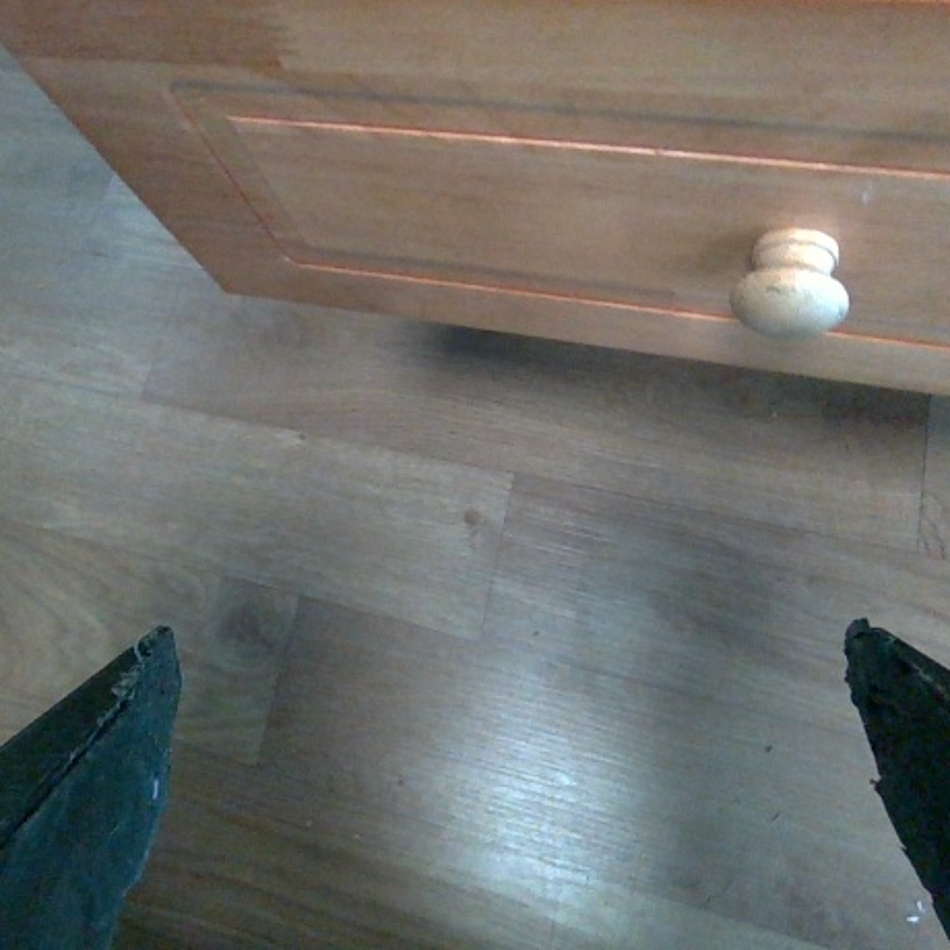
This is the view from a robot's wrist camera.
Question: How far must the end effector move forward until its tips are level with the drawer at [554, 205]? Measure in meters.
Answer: 0.124 meters.

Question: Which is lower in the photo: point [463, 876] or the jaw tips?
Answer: Point [463, 876].

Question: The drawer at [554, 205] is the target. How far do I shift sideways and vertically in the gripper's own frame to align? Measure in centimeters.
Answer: Right: 2.0 centimeters and up: 2.5 centimeters.

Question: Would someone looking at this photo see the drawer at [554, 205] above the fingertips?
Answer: Yes.

